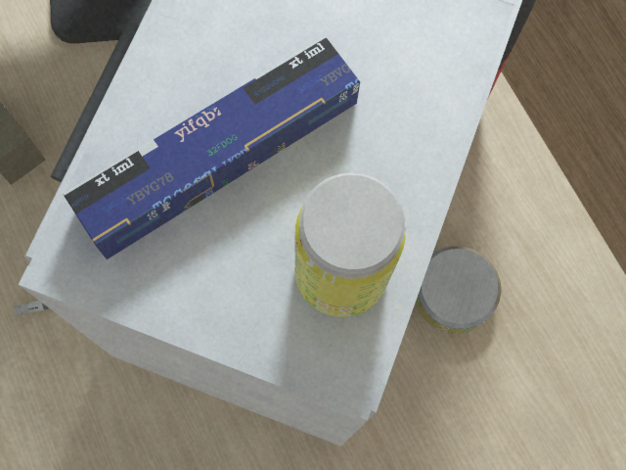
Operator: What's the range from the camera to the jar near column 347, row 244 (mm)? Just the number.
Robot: 468
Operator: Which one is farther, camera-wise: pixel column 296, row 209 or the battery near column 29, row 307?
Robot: battery near column 29, row 307
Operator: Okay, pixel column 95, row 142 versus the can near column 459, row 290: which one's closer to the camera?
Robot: pixel column 95, row 142
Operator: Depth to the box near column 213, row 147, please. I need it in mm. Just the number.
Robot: 567
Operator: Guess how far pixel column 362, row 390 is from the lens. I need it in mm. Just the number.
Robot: 559
